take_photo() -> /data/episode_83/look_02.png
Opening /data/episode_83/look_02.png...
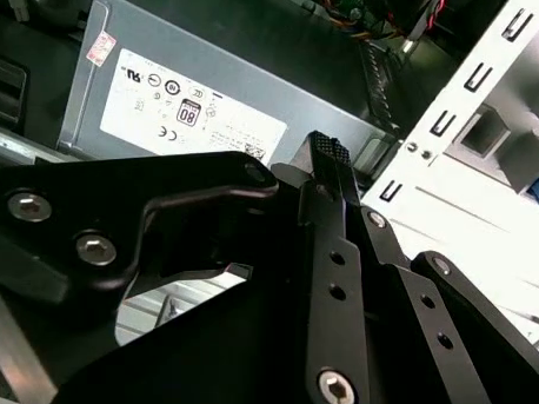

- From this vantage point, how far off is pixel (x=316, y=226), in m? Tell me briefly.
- Measured from the camera, pixel (x=316, y=226) is 0.10 m away.
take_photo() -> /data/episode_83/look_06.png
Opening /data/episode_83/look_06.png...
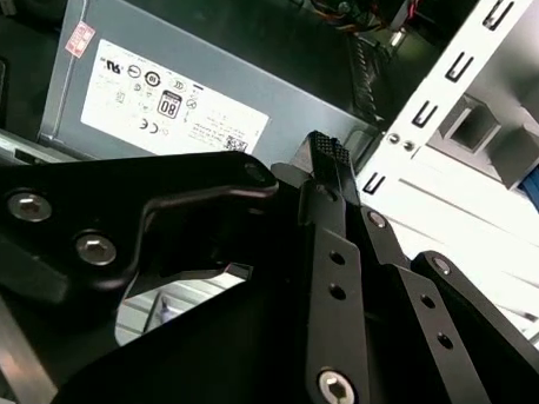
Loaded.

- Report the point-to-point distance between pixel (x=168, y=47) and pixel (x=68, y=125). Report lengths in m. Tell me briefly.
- The distance separating pixel (x=168, y=47) and pixel (x=68, y=125) is roughly 0.06 m.
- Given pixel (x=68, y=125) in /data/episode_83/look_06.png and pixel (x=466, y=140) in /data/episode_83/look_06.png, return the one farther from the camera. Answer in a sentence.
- Of pixel (x=68, y=125) in /data/episode_83/look_06.png and pixel (x=466, y=140) in /data/episode_83/look_06.png, the camera is farther from pixel (x=466, y=140) in /data/episode_83/look_06.png.
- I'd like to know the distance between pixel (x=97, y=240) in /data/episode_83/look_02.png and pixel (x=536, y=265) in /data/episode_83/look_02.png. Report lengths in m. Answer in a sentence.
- distance from pixel (x=97, y=240) in /data/episode_83/look_02.png to pixel (x=536, y=265) in /data/episode_83/look_02.png is roughly 0.47 m
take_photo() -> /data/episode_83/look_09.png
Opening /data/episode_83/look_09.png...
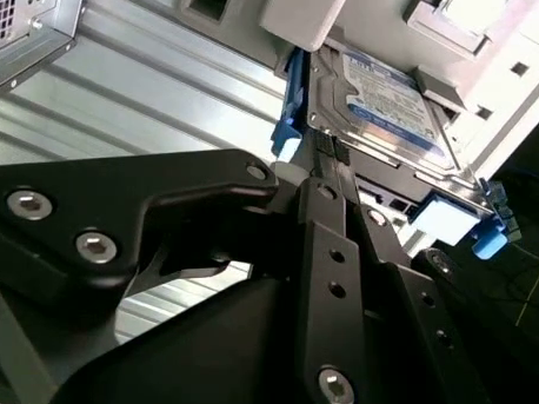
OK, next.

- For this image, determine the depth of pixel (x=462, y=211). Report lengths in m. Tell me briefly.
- Pixel (x=462, y=211) sits 0.21 m from the camera.
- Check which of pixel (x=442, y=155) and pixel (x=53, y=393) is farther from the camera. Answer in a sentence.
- Of the two, pixel (x=442, y=155) and pixel (x=53, y=393), the farther is pixel (x=442, y=155).
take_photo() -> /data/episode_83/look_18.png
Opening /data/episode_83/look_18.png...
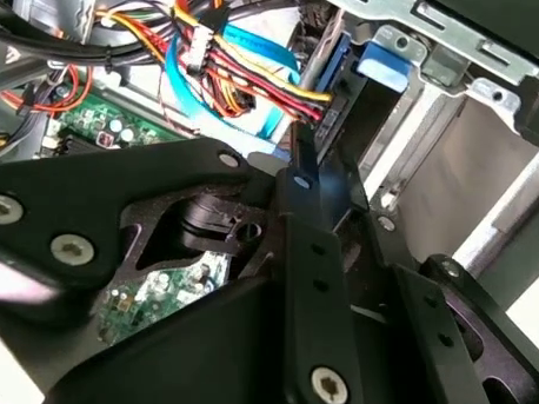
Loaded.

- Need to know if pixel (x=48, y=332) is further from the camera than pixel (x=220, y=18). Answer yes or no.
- no
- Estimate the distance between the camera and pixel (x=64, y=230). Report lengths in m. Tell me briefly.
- Looking through the camera, pixel (x=64, y=230) is about 0.07 m away.
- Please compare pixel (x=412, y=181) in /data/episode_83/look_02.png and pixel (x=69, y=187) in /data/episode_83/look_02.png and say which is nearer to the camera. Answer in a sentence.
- Pixel (x=412, y=181) in /data/episode_83/look_02.png and pixel (x=69, y=187) in /data/episode_83/look_02.png differ in depth, and the closer of them is pixel (x=69, y=187) in /data/episode_83/look_02.png.
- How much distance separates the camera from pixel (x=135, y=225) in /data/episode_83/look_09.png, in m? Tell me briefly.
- Pixel (x=135, y=225) in /data/episode_83/look_09.png lies at roughly 0.08 m from the camera.
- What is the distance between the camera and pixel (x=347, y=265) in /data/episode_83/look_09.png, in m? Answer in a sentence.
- The distance from the camera to pixel (x=347, y=265) in /data/episode_83/look_09.png comes out to 0.09 m.
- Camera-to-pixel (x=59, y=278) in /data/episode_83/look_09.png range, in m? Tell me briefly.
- Pixel (x=59, y=278) in /data/episode_83/look_09.png appears at a camera distance of 0.07 m.
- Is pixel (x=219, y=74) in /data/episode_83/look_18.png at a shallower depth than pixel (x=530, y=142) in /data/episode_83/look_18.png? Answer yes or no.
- no
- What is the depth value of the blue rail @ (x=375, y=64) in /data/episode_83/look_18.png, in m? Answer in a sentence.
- The distance from the camera to the blue rail @ (x=375, y=64) in /data/episode_83/look_18.png comes out to 0.15 m.
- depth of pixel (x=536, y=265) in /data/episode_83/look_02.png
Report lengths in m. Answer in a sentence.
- The camera sees pixel (x=536, y=265) in /data/episode_83/look_02.png at a depth of 0.44 m.
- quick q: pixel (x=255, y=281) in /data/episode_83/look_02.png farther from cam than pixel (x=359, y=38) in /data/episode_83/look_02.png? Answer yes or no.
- no
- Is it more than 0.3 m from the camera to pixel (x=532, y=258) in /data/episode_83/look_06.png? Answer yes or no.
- yes
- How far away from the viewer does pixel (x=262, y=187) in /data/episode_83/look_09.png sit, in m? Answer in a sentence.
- Looking through the camera, pixel (x=262, y=187) in /data/episode_83/look_09.png is about 0.12 m away.
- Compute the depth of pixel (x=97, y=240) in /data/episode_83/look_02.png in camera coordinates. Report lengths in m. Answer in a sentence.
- Relative to the camera, pixel (x=97, y=240) in /data/episode_83/look_02.png sits at a depth of 0.08 m.
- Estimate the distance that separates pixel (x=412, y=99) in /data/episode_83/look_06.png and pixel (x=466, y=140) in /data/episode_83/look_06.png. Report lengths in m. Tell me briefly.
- From pixel (x=412, y=99) in /data/episode_83/look_06.png to pixel (x=466, y=140) in /data/episode_83/look_06.png it is 0.18 m.
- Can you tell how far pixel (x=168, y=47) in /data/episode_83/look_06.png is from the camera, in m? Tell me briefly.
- Pixel (x=168, y=47) in /data/episode_83/look_06.png appears at a camera distance of 0.19 m.
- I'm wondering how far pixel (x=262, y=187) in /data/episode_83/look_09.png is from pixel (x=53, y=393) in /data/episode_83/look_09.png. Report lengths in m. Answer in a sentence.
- The vector from pixel (x=53, y=393) in /data/episode_83/look_09.png to pixel (x=262, y=187) in /data/episode_83/look_09.png has a length of 0.07 m.
